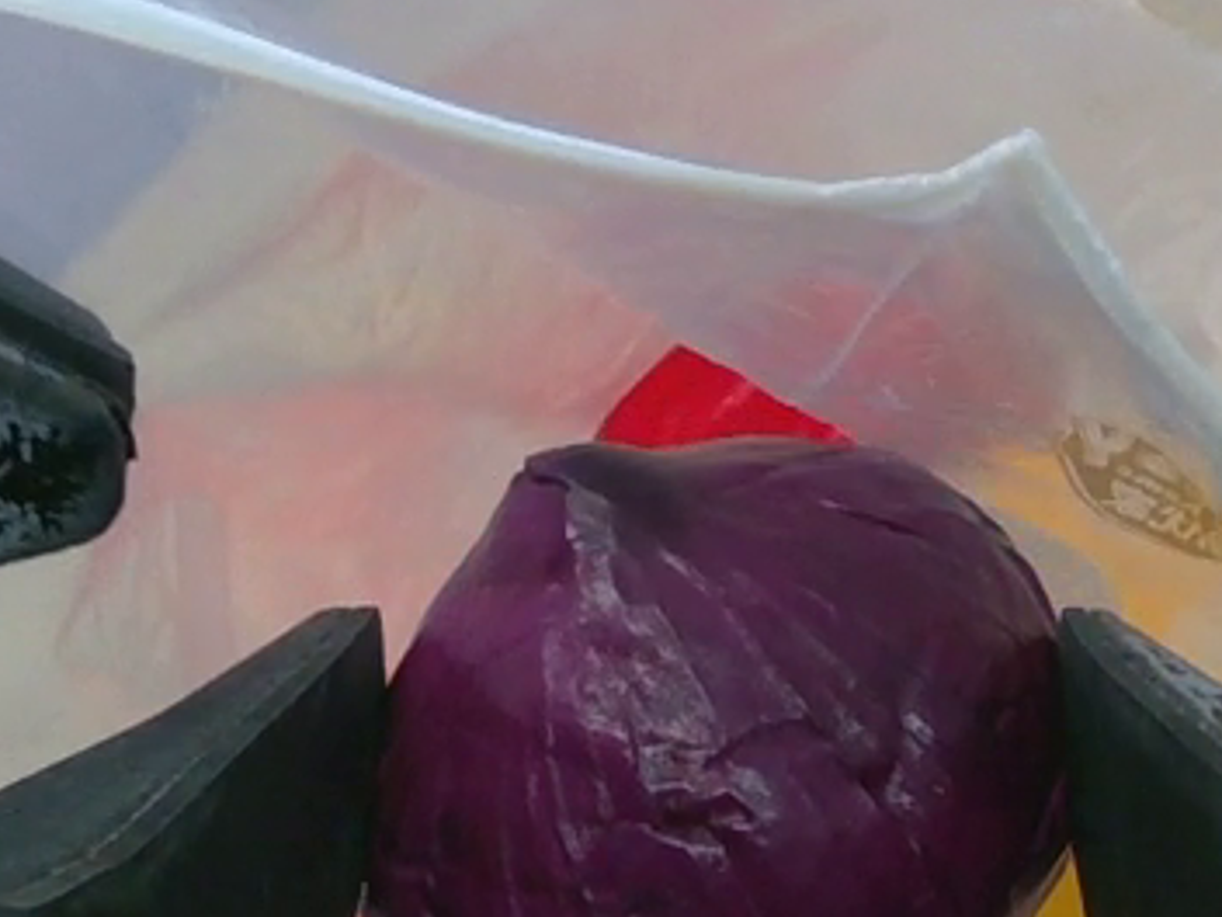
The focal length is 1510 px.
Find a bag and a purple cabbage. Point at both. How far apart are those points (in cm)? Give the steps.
Bag: at (723, 119), depth ≈ 42.3 cm
Purple cabbage: at (723, 769), depth ≈ 11.2 cm
Difference across the image ≈ 8.1 cm
Depth difference = 42.3 − 11.2 = 31.1 cm
Total distance = √(difference across the image² + depth difference²) = √(8.1² + 31.1²) = 32.1 cm
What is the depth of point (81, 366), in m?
0.114
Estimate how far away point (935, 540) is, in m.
0.132
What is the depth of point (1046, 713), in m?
0.130
